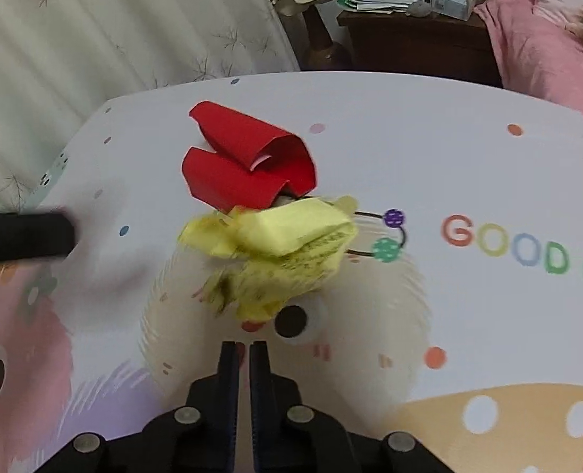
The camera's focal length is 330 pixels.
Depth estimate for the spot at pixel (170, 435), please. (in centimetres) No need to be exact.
About 6 cm.

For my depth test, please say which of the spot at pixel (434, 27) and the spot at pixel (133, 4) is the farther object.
The spot at pixel (434, 27).

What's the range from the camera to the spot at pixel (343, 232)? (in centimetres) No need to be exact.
About 15 cm.

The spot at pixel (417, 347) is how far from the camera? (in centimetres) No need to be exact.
About 14 cm.

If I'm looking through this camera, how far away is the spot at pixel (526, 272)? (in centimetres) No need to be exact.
About 14 cm.

